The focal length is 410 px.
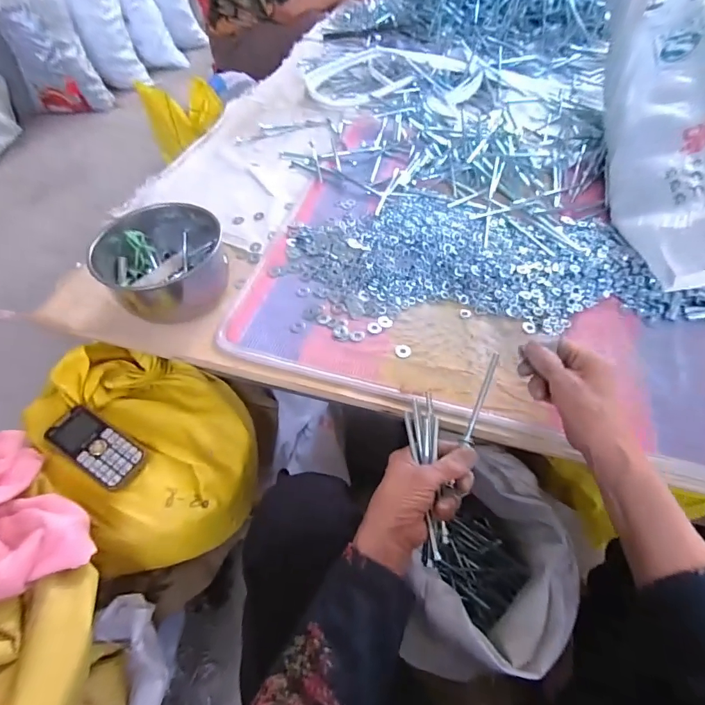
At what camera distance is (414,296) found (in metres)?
0.57

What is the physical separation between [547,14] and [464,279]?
955 mm

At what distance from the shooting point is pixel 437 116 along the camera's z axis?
0.86 m

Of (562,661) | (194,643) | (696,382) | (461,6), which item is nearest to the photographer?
(562,661)

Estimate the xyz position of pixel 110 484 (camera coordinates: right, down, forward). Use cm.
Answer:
(-28.0, 15.2, 47.2)

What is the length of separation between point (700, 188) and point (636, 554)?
0.45 m

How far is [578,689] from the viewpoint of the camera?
1.381 feet

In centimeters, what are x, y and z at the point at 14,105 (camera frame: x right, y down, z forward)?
(-170.4, -124.5, 205.6)

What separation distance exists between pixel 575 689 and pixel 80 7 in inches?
119.31

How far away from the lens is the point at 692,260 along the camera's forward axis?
1.514 feet

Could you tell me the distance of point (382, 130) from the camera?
837 mm

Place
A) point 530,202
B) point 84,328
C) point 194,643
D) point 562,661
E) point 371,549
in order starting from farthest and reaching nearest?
point 194,643
point 530,202
point 84,328
point 562,661
point 371,549

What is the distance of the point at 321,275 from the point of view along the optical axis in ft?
1.98

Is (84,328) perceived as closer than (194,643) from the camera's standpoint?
Yes

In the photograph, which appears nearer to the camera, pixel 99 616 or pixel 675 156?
pixel 99 616

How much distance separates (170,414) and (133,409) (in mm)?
46

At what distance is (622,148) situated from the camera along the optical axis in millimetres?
635

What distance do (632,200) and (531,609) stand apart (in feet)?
1.92

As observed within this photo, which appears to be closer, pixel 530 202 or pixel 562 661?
pixel 562 661

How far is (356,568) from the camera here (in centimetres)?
36.0

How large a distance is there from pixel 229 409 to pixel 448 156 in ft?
1.92

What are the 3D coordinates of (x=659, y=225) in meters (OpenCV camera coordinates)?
(0.388, -0.160, 0.517)

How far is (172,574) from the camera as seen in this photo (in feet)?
1.81
